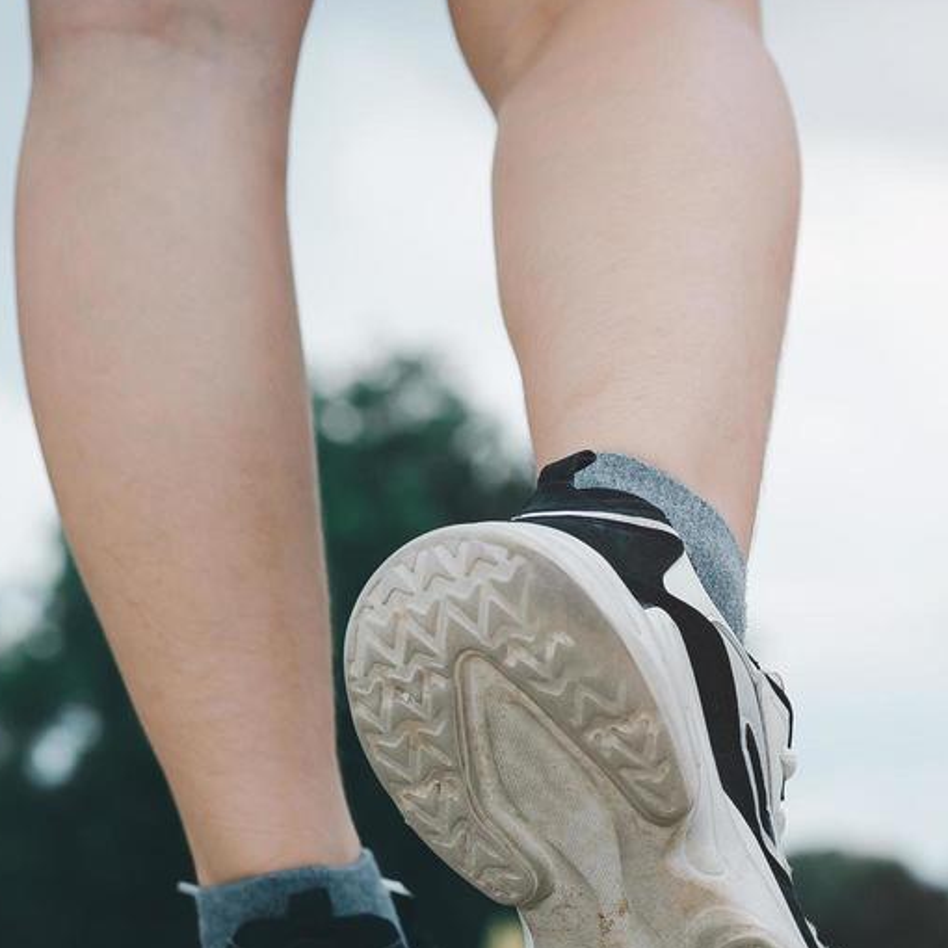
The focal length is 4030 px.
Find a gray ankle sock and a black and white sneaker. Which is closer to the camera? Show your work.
Gray ankle sock: at (281, 898), depth ≈ 132.6 cm
Black and white sneaker: at (621, 850), depth ≈ 119.1 cm
Depths: 119.1 < 132.6
Closer: black and white sneaker
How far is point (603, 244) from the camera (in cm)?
127.1
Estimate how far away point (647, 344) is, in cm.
125.1
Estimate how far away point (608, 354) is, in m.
1.254
